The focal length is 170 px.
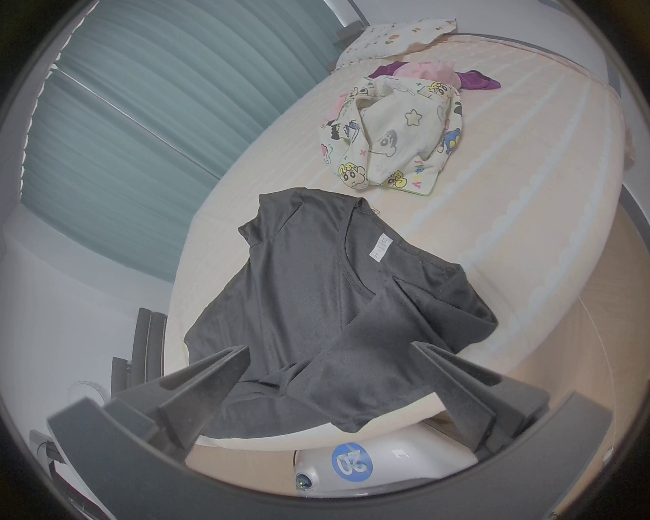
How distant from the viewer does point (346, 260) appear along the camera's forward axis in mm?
221

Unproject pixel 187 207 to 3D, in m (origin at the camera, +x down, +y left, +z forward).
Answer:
(-0.524, 1.349, 1.409)

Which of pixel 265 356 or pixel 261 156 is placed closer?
pixel 265 356

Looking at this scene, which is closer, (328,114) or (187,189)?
(328,114)

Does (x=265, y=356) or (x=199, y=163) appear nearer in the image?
(x=265, y=356)

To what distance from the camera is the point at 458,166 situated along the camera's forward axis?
184 millimetres

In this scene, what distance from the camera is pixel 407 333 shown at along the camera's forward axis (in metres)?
0.143

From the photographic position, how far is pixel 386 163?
7.87 inches

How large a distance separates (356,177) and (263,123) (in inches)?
57.98

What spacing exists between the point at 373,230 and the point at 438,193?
0.321 feet

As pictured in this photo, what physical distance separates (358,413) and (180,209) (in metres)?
2.031

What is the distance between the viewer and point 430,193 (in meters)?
0.197

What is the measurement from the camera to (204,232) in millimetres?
731

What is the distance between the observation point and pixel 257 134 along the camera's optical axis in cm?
121.0

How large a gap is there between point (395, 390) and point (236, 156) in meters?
1.731

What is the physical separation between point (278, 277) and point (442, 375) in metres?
0.264

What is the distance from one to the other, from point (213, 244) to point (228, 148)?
1159 mm

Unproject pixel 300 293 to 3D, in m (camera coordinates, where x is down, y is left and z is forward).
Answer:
(0.048, 0.035, 0.248)

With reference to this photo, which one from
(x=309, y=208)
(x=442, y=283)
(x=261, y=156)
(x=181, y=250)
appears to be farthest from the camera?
(x=181, y=250)

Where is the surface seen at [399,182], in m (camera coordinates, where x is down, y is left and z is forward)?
(-0.108, -0.103, 0.220)

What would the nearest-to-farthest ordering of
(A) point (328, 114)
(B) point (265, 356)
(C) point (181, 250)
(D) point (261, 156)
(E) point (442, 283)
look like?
(E) point (442, 283) → (B) point (265, 356) → (A) point (328, 114) → (D) point (261, 156) → (C) point (181, 250)

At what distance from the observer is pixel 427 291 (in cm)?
15.3

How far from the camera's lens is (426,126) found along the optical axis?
6.45 inches
